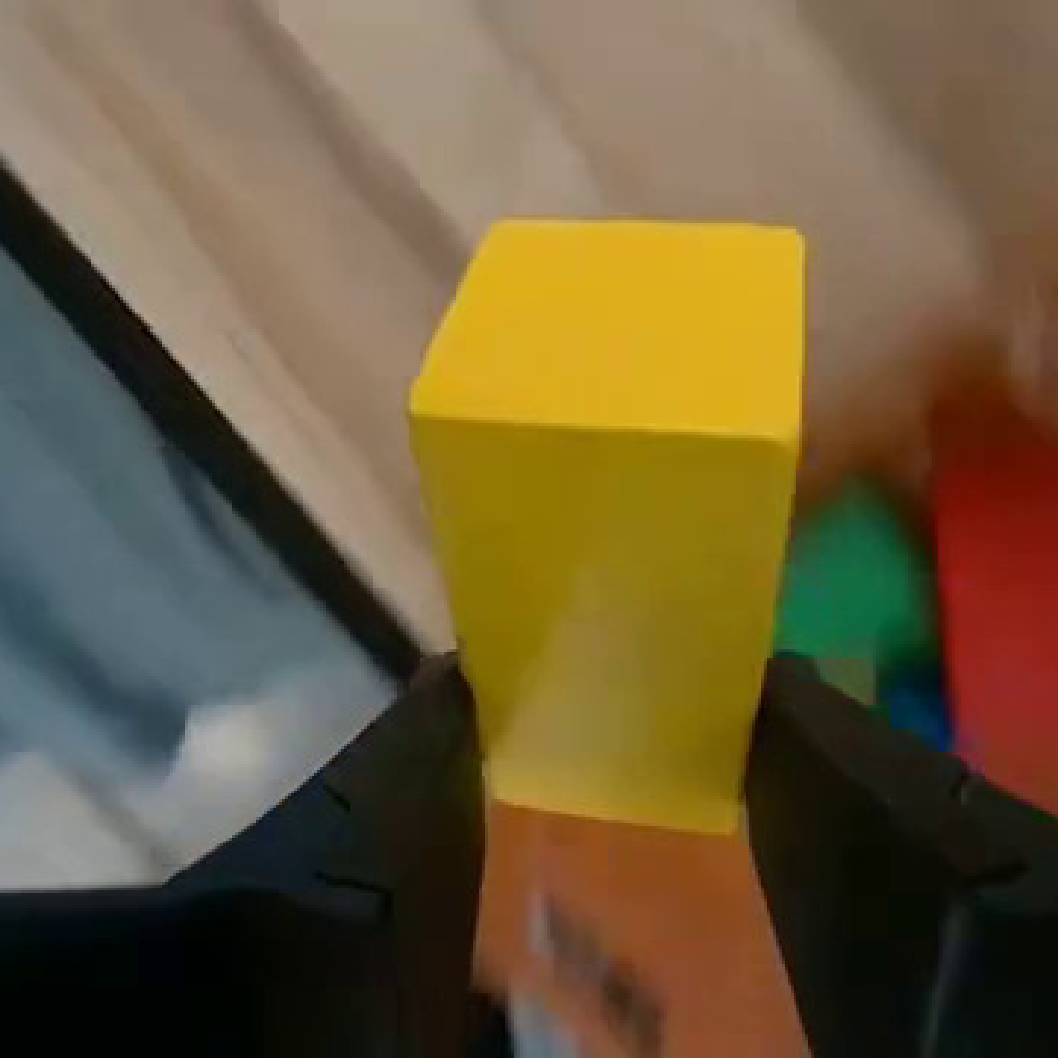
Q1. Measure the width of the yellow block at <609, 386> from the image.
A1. 0.029 m.

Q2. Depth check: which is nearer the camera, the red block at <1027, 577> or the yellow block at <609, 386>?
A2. The yellow block.

